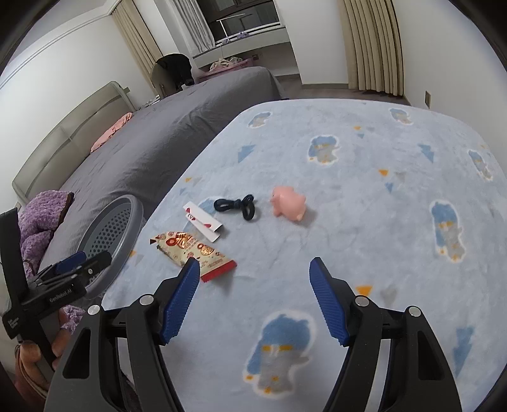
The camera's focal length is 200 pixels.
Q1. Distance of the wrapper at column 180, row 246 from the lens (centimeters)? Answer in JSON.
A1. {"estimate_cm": 23.2}

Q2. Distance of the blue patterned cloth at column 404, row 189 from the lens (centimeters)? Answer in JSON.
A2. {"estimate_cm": 20.3}

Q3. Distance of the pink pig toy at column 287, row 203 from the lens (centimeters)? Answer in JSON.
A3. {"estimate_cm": 21.6}

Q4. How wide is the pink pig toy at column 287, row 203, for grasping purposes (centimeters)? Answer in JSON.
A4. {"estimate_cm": 4.2}

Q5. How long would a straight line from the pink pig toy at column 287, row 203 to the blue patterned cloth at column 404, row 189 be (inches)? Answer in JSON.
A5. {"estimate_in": 6.5}

